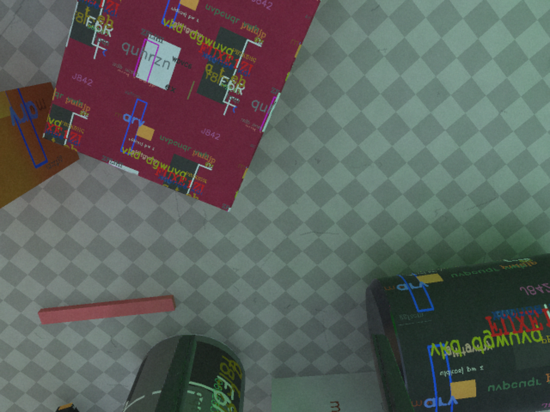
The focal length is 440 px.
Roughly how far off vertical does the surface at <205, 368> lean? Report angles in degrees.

~0°

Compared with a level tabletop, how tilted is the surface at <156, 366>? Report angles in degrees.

~90°

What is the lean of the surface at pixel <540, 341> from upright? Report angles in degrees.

~59°

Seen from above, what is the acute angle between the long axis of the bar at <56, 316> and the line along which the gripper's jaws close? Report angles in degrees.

~6°

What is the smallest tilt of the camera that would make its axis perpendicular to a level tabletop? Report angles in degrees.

~21°

